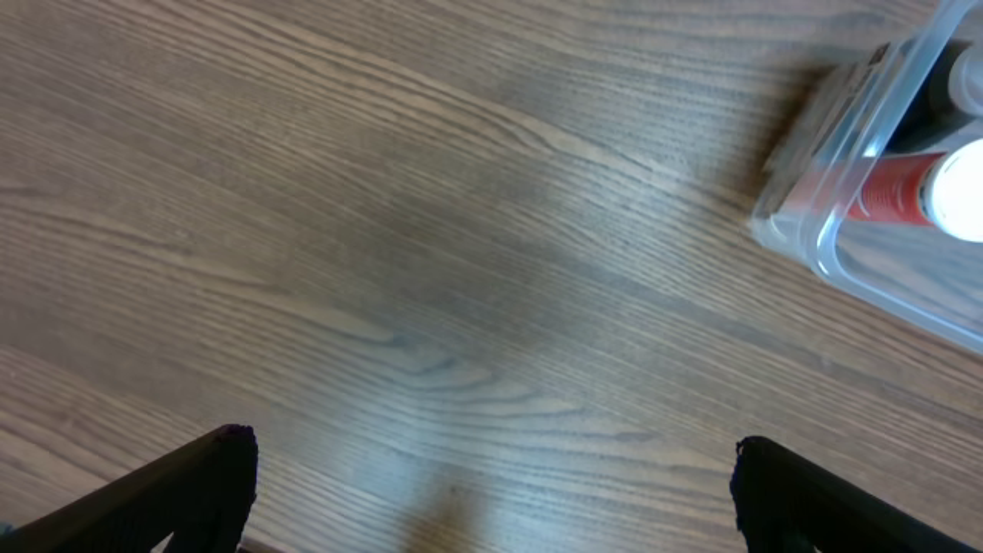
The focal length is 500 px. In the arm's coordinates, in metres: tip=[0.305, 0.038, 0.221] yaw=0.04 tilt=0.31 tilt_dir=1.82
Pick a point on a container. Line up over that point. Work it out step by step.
Container: pixel (906, 263)
Going straight down, the gripper lands at: (515, 275)
Offset right in the image ≈ 0.240 m
Offset up in the image ≈ 0.013 m
Image right, in the arm's axes = (cos(yaw), sin(yaw)) = (cos(0.04), sin(0.04)) = (0.999, 0.040)
Image up, in the arm's axes = (-sin(yaw), cos(yaw)) = (-0.040, 0.999)
Move = offset right × image right + offset up × image up = 0.240 × (0.999, 0.040) + 0.013 × (-0.040, 0.999) = (0.239, 0.023) m
Goal = tip + move = (0.305, 0.038) + (0.239, 0.023) = (0.544, 0.061) m
Length of the move = √(0.239² + 0.023²) = 0.240 m
Lined up to begin with (within 0.02 m)? 0.240 ≥ 0.02, so no
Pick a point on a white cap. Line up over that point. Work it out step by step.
White cap: pixel (954, 182)
Going straight down, the gripper lands at: (515, 275)
Offset right in the image ≈ 0.147 m
Offset up in the image ≈ 0.056 m
Image right, in the arm's axes = (cos(yaw), sin(yaw)) = (cos(0.04), sin(0.04)) = (0.999, 0.040)
Image up, in the arm's axes = (-sin(yaw), cos(yaw)) = (-0.040, 0.999)
Move = offset right × image right + offset up × image up = 0.147 × (0.999, 0.040) + 0.056 × (-0.040, 0.999) = (0.145, 0.062) m
Goal = tip + move = (0.305, 0.038) + (0.145, 0.062) = (0.450, 0.100) m
Length of the move = √(0.145² + 0.062²) = 0.158 m
Lined up to begin with (within 0.02 m)? 0.158 ≥ 0.02, so no
